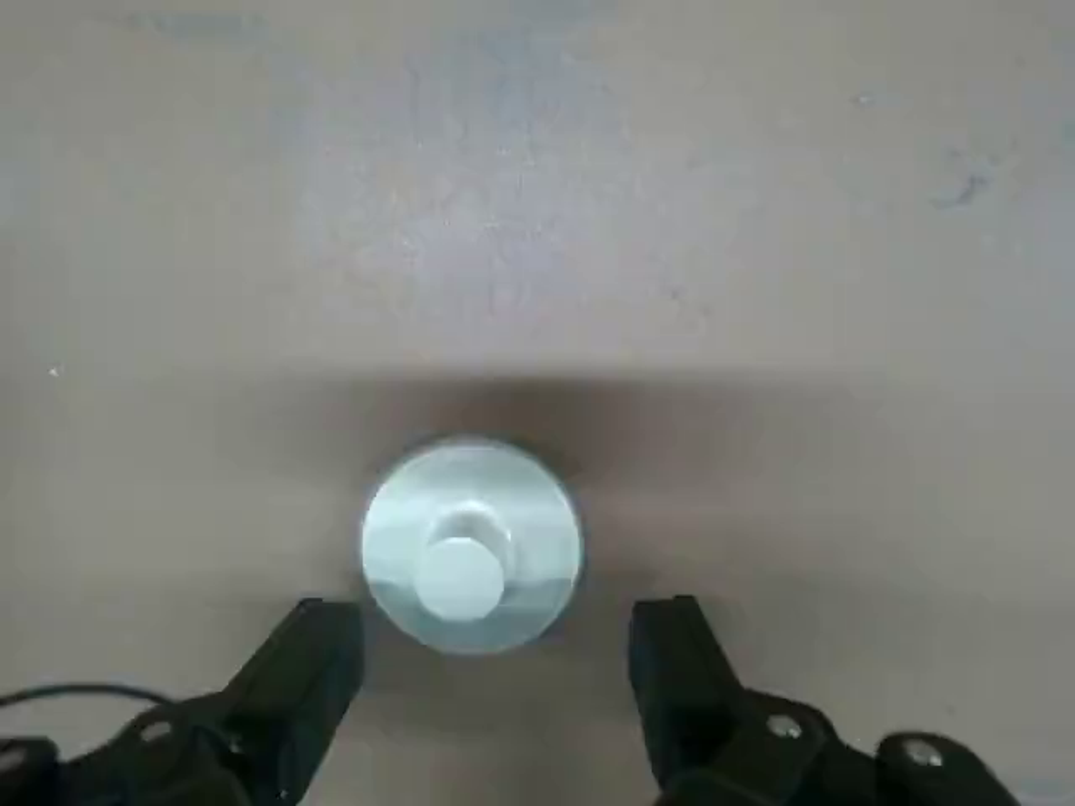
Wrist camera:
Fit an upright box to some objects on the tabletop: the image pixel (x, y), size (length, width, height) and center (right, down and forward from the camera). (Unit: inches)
round silver metal knob: [471, 546], [2.3, 2.3, 1.0], [-0.7, 1.6, 6.7] in

